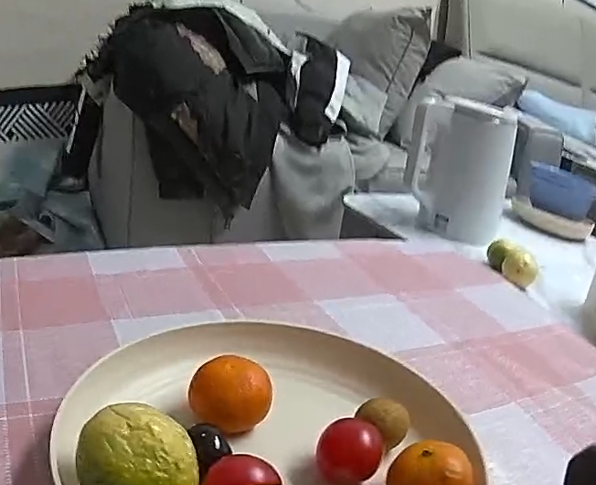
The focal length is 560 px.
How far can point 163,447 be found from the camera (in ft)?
0.68

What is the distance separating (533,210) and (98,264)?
1029 millimetres

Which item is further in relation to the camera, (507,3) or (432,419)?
(507,3)

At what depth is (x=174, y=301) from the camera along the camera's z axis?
1.414 ft

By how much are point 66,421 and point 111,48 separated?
1180mm

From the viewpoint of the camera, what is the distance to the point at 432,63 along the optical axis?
1908 millimetres

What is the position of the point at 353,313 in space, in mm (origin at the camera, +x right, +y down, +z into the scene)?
(45, 56, 457)

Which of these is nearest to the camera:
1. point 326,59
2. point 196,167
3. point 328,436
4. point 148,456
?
point 148,456

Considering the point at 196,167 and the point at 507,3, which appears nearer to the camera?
the point at 196,167

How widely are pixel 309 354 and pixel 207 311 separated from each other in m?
0.10

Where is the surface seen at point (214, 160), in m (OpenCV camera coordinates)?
(-0.174, -0.177, 1.192)

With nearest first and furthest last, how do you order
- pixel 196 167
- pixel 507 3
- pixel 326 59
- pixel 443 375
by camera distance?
1. pixel 443 375
2. pixel 196 167
3. pixel 326 59
4. pixel 507 3

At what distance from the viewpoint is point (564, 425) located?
35.3cm

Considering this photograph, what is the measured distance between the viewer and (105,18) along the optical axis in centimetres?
171.7

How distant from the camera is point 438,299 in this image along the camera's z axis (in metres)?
0.51

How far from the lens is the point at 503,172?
985 mm

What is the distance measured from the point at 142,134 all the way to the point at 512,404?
108.1 centimetres

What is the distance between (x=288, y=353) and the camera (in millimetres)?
355

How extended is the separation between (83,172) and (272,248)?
118.4 centimetres

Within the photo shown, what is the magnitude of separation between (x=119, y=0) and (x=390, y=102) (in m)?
0.94

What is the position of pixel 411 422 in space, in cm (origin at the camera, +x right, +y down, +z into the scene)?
(6.9, 10.1, 31.2)

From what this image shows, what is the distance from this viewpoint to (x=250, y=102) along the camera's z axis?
4.185 feet

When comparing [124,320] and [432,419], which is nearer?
[432,419]
